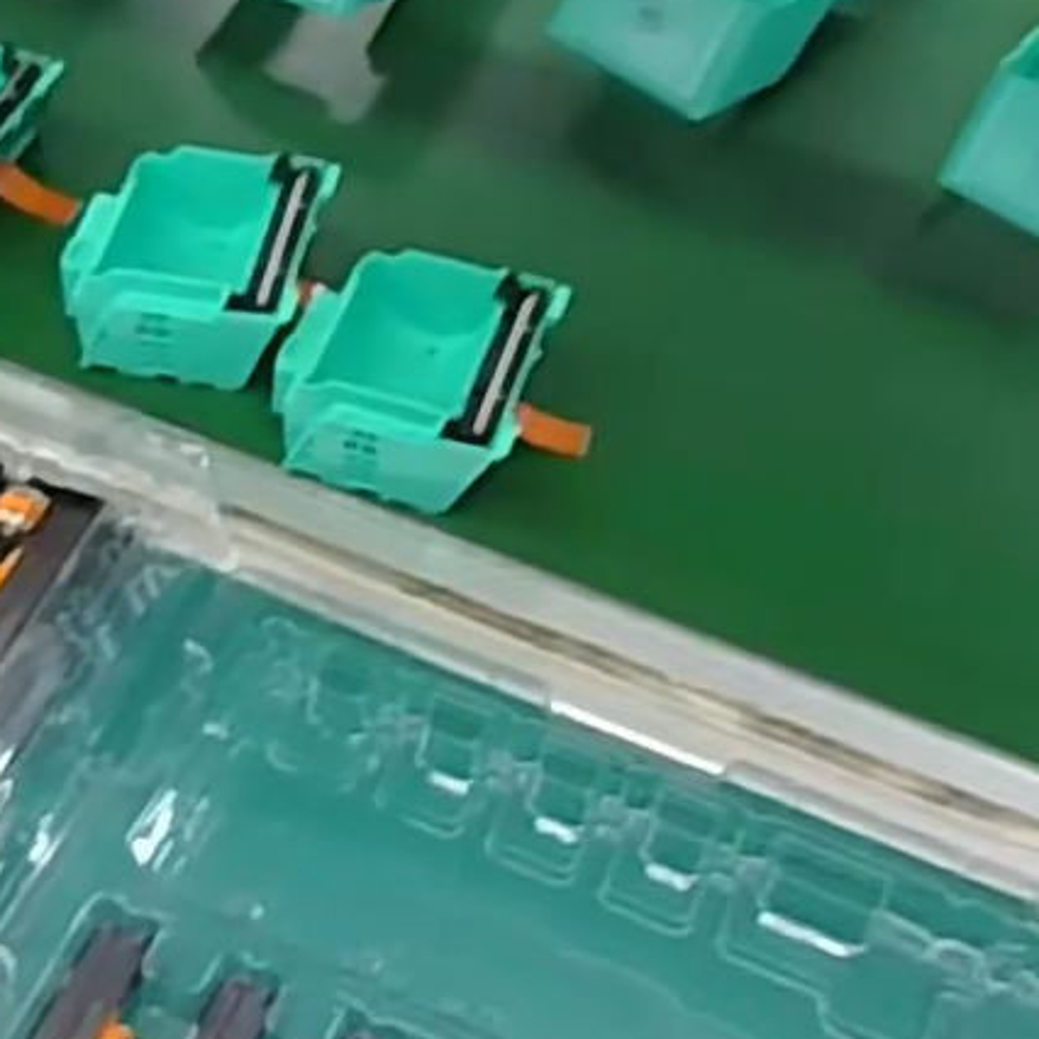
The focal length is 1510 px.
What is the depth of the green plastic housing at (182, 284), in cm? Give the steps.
Opposite edges: (59, 261), (304, 261)
Real span ≈ 8.2 cm
Span in the image = 304 − 59 = 245 px
Depth = focal length × real span / span in the image = 1510 × 8.2 / 245 = 50.5 cm
